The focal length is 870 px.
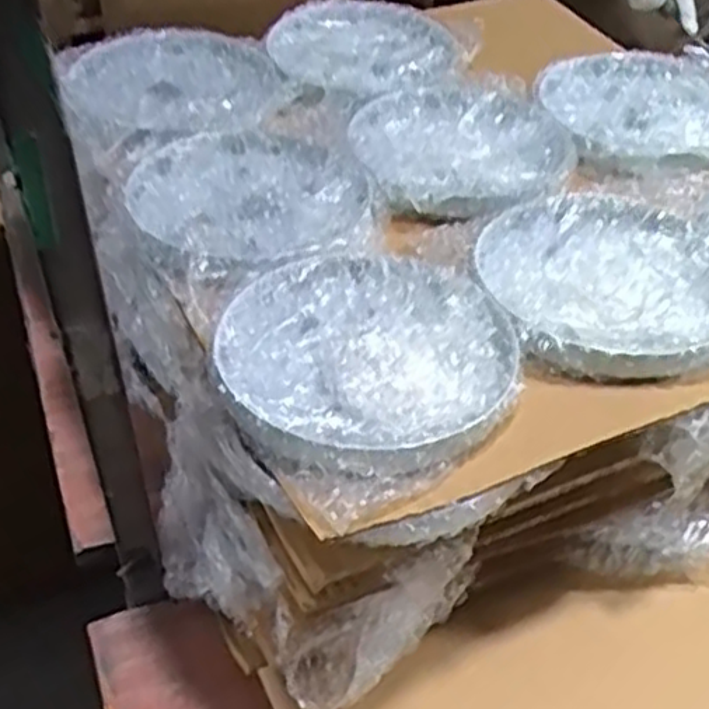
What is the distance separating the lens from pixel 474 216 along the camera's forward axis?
484 millimetres

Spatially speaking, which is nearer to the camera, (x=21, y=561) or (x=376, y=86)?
(x=376, y=86)

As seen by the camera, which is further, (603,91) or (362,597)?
(603,91)

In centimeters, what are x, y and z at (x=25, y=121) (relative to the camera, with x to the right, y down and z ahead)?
(-9.6, -6.8, 25.6)

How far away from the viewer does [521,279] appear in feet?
1.433

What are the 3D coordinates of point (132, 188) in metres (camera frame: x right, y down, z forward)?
(-0.121, -0.091, 0.479)

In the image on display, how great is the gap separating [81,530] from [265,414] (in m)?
0.189

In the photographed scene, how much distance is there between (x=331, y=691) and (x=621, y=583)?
6.70 inches

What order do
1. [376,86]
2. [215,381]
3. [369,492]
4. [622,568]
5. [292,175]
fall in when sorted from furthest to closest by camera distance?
[376,86], [292,175], [622,568], [215,381], [369,492]

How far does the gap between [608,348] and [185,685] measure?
0.264 meters

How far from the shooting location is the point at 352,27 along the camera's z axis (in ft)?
2.096

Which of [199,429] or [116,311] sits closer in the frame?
[199,429]

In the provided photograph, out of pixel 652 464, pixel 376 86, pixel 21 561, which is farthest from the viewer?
pixel 21 561

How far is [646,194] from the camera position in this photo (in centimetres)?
49.6

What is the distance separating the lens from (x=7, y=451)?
3.220ft

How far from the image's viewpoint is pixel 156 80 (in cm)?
56.9

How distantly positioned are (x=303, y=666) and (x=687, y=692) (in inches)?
7.40

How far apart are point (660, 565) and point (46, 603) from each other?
3.060 ft

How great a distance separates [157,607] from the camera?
1.504 feet

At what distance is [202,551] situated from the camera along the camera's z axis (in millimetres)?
417

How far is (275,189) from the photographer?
0.492 meters

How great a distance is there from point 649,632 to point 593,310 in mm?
168

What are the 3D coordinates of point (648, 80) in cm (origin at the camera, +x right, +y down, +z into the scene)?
(20.2, -18.9, 60.1)
